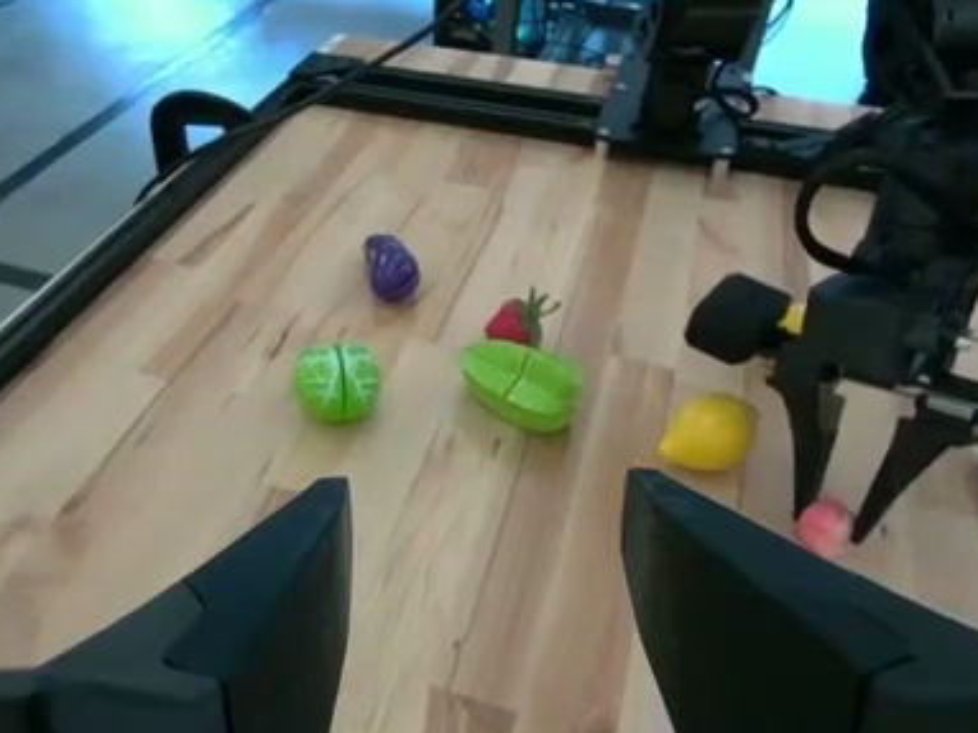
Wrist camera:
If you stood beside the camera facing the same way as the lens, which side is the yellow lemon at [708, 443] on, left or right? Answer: right
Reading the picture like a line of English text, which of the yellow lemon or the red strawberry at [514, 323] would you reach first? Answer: the red strawberry
